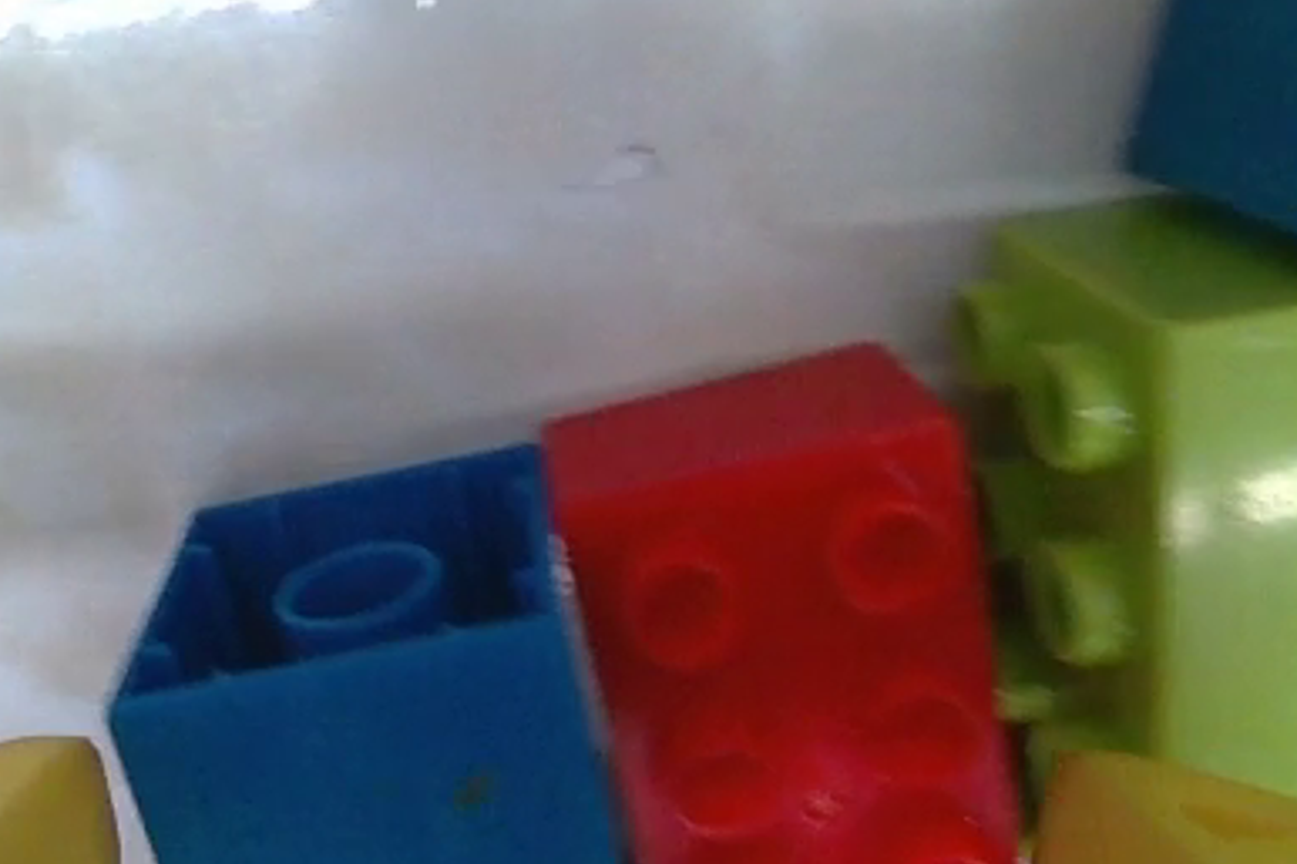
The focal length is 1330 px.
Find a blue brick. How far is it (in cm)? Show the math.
Location: (404, 828)
Edges: (153, 845), (596, 750)
Size in the image = √((596 − 153)² + (845 − 750)²) = 453 px
Physical size ≈ 3.2 cm
Depth = focal length × physical size ÷ size in the image = 1330 × 3.2 ÷ 453 = 9.4 cm
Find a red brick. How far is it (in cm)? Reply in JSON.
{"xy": [808, 690], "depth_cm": 10.6}
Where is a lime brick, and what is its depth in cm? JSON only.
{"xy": [1228, 489], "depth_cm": 9.0}
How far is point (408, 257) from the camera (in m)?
0.112
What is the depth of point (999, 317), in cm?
10.6
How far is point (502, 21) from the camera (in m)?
0.107
